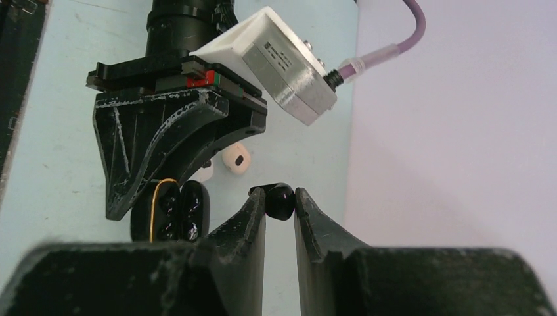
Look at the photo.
(1) Is the gap between the camera and the spot at pixel (349, 127) smaller than 110 centimeters? Return a boolean.
Solution: true
(2) What depth does the camera see the spot at pixel (301, 182) at?
Solution: 64.6 centimeters
(3) Could you check if the spot at pixel (394, 114) is closer to the camera than 100 centimeters? Return a boolean.
Solution: true
(4) Tell me how far into the scene the spot at pixel (67, 135) sits, measured from the camera.
Solution: 30.8 centimeters
(5) How far is the spot at pixel (117, 50) from me, looking through this camera?
Solution: 34.6 centimeters
(6) Check whether the spot at pixel (232, 121) lies at a greater depth than the spot at pixel (395, 133). Return a boolean.
Solution: false
